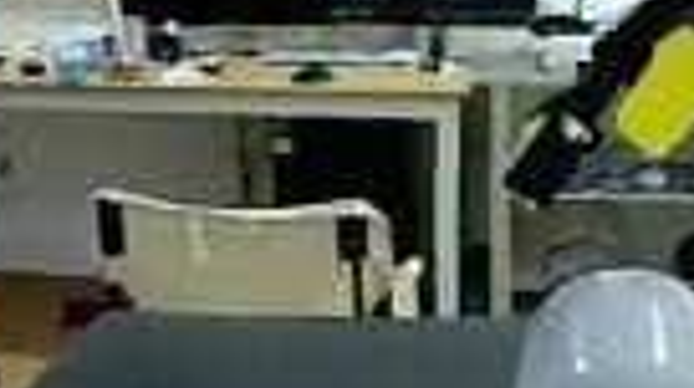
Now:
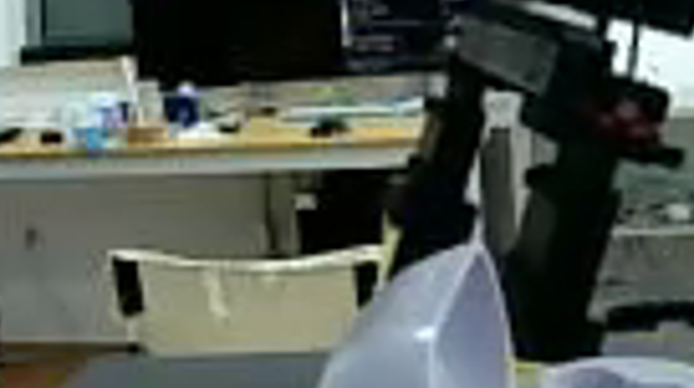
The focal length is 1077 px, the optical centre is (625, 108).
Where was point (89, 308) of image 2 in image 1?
[59, 240]
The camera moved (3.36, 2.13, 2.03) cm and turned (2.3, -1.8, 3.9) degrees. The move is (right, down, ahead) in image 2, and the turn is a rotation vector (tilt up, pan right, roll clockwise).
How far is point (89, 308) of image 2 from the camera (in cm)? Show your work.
In image 1: (59, 240)
Lens distortion: too large to triangulate
Depth by eye ≈ 271.8 cm
